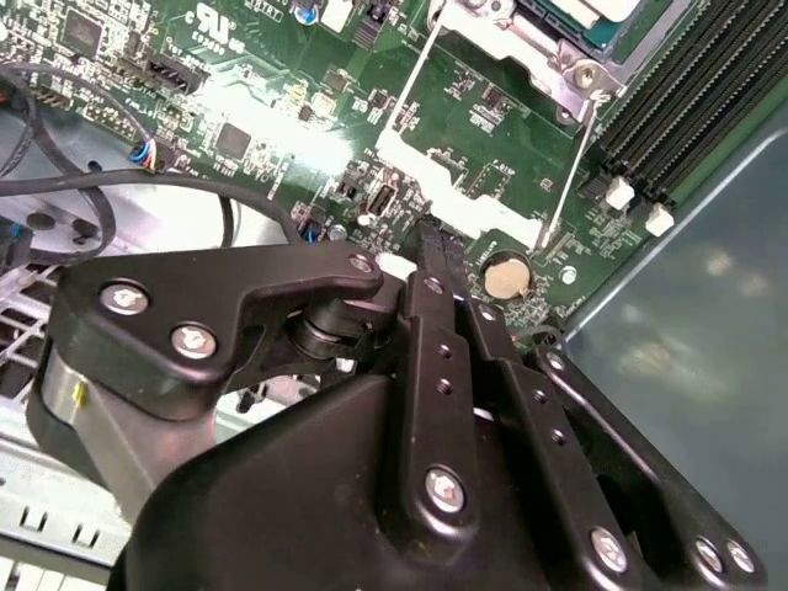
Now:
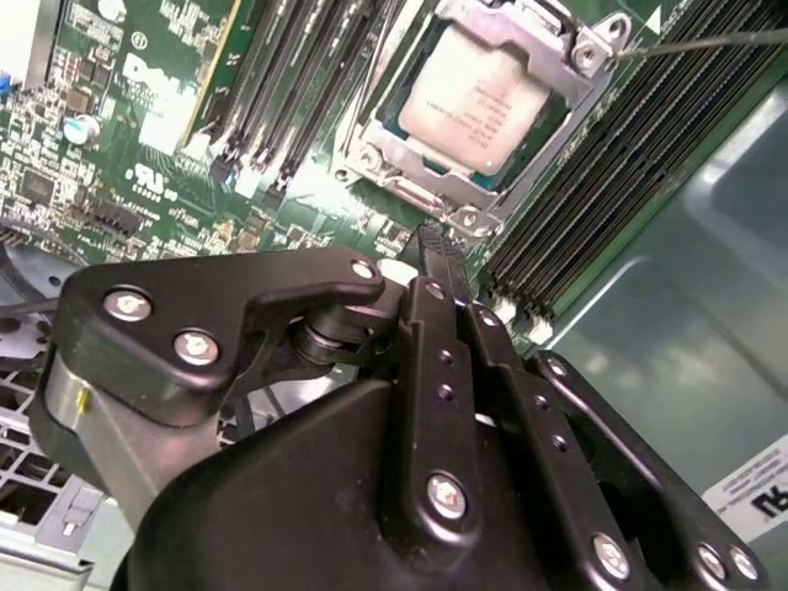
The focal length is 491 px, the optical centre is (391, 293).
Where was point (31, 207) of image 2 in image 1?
[73, 61]
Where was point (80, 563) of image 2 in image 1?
hidden
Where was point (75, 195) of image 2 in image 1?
[126, 44]
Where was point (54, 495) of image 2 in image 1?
hidden
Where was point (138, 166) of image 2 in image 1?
[200, 7]
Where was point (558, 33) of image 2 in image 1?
out of view
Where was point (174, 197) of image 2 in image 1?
[240, 49]
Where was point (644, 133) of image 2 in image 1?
out of view
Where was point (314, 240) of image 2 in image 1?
[399, 108]
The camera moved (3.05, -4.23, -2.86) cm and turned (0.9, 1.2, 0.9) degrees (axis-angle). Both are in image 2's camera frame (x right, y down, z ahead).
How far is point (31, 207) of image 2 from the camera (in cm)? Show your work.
Same point in image 1: (73, 61)
Lens distortion: small
With the camera's turn undone = (73, 61) rotated by (-0.9, -1.2, -0.9) degrees = (57, 72)
Shift in y = 72 - 207 = -135 px
Pixels from centre = 72 - 293 = -221 px
Depth = (focal length * move down - pixels from centre * move ahead) / shift = (491 * (-4.23) - (-221) * (-2.86)) / (-135) = (-2076.93 - 632.06) / (-135) = -2708.99 / (-135) = 20.1 cm
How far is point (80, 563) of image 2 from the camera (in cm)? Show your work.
Same point in image 1: hidden, so can't triangulate
Depth by eye ~ 19.2 cm
